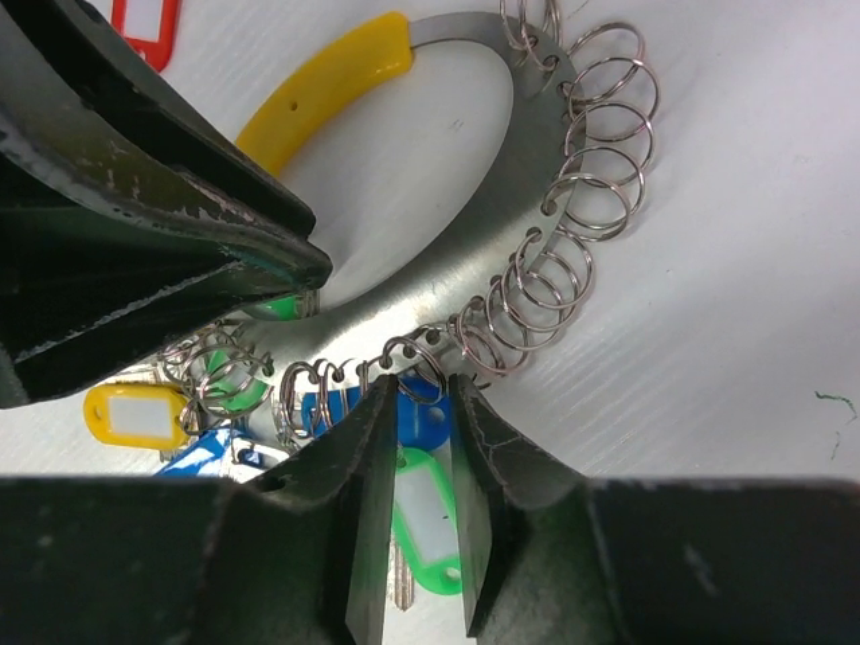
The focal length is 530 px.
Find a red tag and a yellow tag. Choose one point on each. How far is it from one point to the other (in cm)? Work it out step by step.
Red tag: pixel (148, 27), depth: about 17.0 cm
Yellow tag: pixel (124, 415), depth: about 18.5 cm
Difference across the image: about 13.1 cm
Depth difference = 18.5 - 17.0 = 1.5 cm
Total distance = sqrt(difference across the image^2 + depth difference^2) = sqrt(13.1^2 + 1.5^2) = 13.2 cm
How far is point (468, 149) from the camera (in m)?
0.150
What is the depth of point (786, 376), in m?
0.135
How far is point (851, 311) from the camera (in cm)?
13.0
